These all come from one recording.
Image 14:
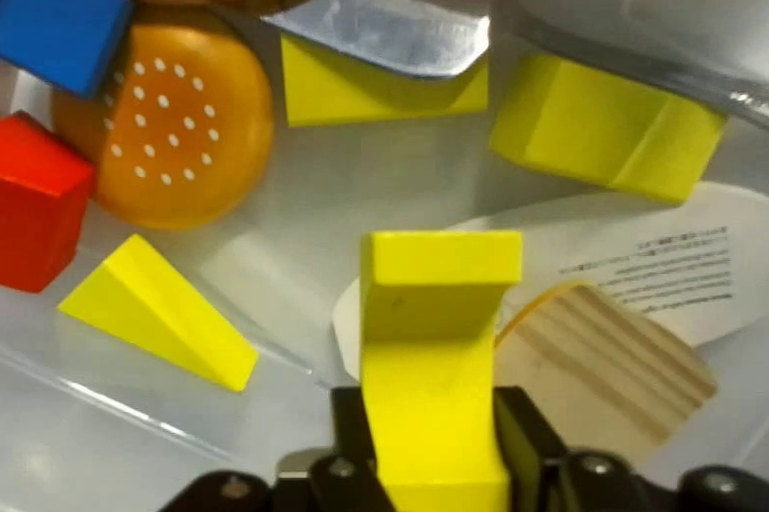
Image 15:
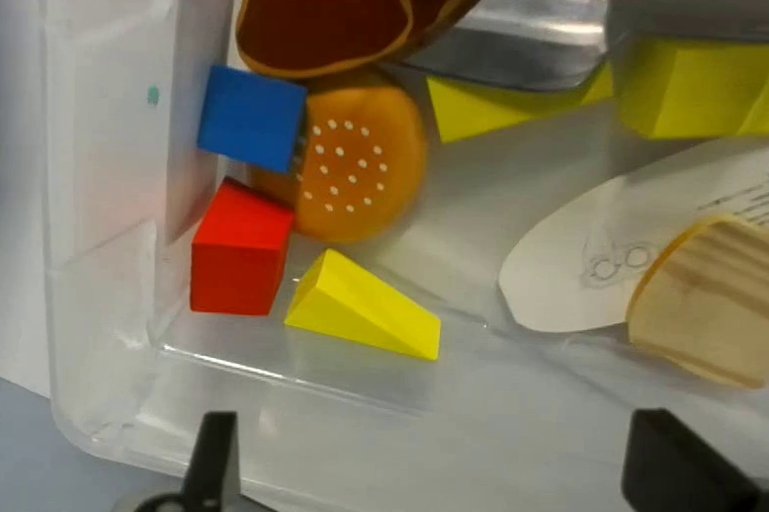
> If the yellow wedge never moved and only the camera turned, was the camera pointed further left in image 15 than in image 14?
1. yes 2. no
1
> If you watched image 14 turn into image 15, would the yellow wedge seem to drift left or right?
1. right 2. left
1
